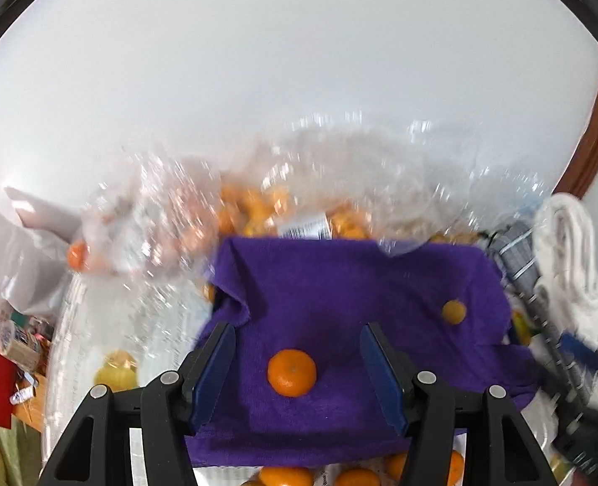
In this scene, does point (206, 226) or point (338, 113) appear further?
point (338, 113)

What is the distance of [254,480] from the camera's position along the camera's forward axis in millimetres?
135

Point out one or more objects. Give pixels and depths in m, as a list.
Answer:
- orange tangerine [292, 372]: 0.179 m
- smaller yellowish fruit [454, 311]: 0.233 m
- purple cloth [344, 306]: 0.252 m

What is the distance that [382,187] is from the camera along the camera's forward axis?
0.959 feet

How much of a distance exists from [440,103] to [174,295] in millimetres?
397

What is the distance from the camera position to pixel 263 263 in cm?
26.3

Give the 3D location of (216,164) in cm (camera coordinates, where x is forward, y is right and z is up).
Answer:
(31.0, -10.5, 10.2)

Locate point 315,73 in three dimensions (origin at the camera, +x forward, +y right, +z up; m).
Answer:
(0.241, 0.018, 0.188)

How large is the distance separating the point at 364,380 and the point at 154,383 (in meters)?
0.19

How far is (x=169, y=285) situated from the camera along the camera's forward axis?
25.3 centimetres

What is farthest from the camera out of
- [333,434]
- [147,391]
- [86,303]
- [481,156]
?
[481,156]

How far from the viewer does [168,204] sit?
237 millimetres

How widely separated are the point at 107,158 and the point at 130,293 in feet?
0.65

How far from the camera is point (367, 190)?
292 mm

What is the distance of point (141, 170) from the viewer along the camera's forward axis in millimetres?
226

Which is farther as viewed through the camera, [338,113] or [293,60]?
[338,113]

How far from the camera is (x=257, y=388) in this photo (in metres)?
0.19

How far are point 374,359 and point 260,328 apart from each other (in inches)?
6.20
